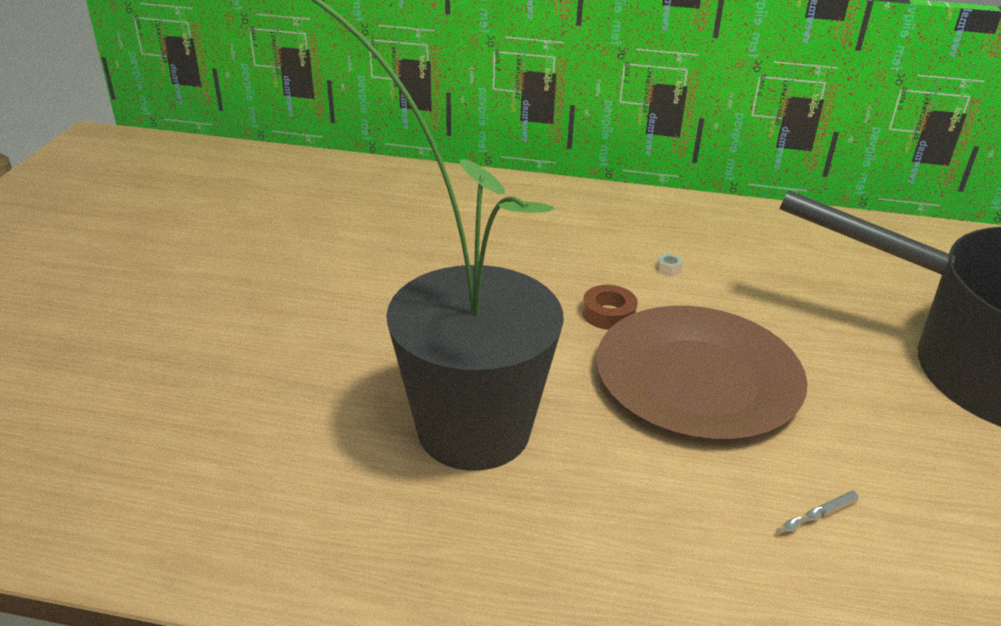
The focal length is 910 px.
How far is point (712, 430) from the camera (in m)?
0.826
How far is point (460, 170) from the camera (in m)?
1.258
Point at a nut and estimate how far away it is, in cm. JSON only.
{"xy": [669, 264], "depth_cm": 105.1}
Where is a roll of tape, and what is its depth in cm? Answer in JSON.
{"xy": [610, 299], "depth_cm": 100.0}
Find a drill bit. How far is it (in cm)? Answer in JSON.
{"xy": [819, 512], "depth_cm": 76.0}
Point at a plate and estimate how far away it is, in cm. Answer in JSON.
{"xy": [701, 372], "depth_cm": 90.9}
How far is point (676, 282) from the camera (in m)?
1.046
